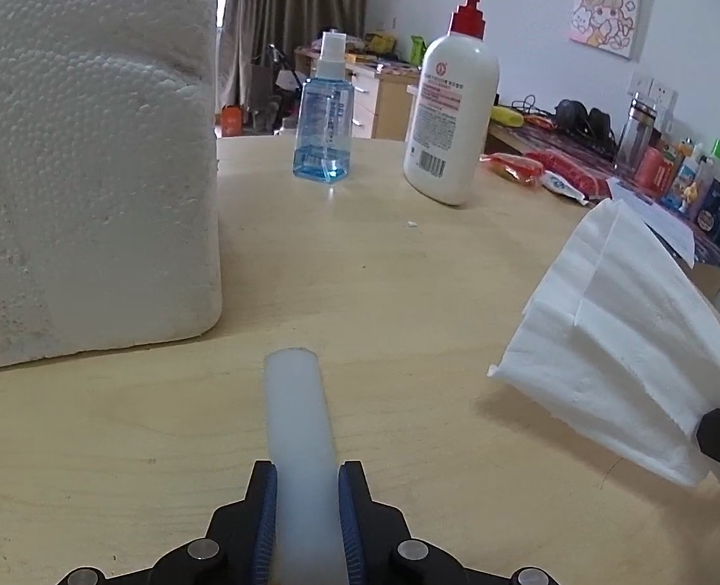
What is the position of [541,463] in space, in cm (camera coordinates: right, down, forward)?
(7.8, 6.6, 14.3)

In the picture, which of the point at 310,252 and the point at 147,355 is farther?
the point at 310,252

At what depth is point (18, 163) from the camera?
0.289 ft

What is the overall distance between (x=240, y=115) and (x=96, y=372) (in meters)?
3.192

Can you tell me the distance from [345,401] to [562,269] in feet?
0.328

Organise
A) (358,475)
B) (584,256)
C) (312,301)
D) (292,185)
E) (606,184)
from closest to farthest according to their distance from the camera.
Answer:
(358,475) < (584,256) < (312,301) < (292,185) < (606,184)

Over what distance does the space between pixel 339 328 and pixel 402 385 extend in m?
0.041

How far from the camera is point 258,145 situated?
394 millimetres

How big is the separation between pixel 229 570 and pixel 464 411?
11.9cm

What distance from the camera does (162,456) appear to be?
0.385 feet

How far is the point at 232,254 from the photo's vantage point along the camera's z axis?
8.75 inches

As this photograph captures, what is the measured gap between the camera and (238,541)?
7.2 cm

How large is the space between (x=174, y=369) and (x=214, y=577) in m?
0.104

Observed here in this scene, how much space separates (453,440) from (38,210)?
6.89 inches

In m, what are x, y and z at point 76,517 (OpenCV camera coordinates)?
(-0.093, 0.070, 0.090)

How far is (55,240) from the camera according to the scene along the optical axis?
110 millimetres

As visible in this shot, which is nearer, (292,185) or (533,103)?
(292,185)

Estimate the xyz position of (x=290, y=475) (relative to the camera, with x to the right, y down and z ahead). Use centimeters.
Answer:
(-2.2, 5.8, 11.7)

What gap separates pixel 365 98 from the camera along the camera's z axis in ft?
5.283

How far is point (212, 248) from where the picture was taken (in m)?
0.145

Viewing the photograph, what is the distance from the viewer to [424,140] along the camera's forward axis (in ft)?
1.045

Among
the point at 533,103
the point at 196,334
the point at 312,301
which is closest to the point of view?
the point at 196,334

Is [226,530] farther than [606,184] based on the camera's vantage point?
No
